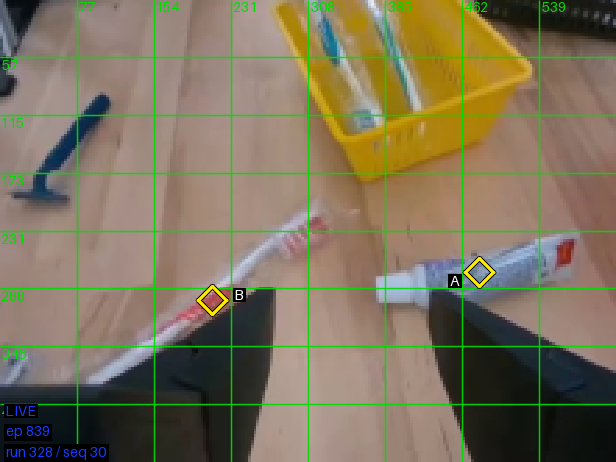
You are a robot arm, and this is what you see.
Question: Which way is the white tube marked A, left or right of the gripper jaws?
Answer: Right

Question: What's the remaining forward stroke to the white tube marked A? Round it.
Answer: 9 cm

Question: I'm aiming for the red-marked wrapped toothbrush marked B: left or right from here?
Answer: Left

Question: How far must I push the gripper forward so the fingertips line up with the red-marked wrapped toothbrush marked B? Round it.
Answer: 12 cm

